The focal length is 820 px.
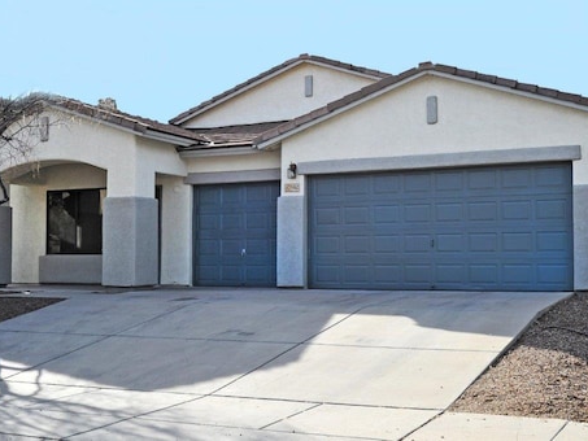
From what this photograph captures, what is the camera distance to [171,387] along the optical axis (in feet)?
31.6

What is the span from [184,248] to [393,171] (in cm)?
562

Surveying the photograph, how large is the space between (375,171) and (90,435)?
1021cm

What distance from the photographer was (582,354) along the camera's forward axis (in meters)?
9.87

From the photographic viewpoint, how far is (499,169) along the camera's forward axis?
15528 mm

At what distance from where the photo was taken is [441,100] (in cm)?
1589

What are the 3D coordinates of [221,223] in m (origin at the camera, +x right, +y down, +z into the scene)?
(-1.68, 0.07, 19.08)

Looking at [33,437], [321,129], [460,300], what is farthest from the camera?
[321,129]

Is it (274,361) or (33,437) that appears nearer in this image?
(33,437)

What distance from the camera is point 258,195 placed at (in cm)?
1866

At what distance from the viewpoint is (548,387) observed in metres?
8.41

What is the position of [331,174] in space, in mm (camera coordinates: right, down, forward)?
(783, -958, 17078)

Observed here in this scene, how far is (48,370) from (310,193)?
778 centimetres

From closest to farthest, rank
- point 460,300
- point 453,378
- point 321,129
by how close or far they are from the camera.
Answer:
point 453,378
point 460,300
point 321,129

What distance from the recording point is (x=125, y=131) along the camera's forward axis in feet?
58.5

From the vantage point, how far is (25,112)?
14.7 meters

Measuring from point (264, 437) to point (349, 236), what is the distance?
991 cm

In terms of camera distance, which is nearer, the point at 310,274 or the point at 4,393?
the point at 4,393

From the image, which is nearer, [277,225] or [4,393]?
[4,393]

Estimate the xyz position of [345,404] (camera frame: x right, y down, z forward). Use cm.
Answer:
(54, 190, 850)

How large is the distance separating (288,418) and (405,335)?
3.63 metres

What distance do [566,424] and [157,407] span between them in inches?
161

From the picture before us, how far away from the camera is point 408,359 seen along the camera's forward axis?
10.0 metres
